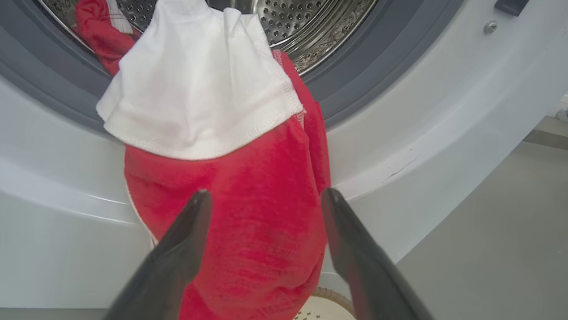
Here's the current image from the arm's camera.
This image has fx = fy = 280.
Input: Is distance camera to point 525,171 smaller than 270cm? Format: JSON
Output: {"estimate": true}
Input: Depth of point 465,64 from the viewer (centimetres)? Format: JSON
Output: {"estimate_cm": 19.5}
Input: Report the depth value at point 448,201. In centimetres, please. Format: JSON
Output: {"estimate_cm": 27.7}
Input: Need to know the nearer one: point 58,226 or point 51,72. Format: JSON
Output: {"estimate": "point 51,72"}
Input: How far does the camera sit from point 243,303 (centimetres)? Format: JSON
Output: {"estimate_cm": 18.9}
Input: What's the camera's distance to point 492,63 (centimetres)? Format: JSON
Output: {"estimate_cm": 19.7}
